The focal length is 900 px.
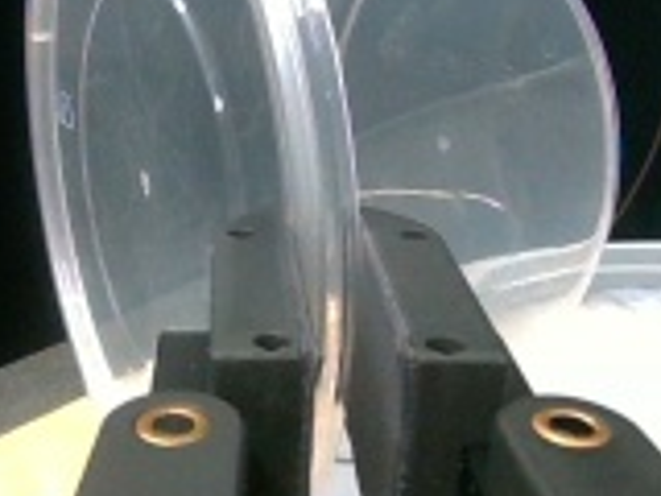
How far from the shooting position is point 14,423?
1390 mm

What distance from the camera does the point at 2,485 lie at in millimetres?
561

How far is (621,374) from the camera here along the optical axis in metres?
0.29

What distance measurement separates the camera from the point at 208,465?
0.07 meters

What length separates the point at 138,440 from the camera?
69 mm

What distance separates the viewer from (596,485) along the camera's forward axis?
0.217 feet

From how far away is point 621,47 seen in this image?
143.5cm

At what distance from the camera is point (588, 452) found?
0.07 meters

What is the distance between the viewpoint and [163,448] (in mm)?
69
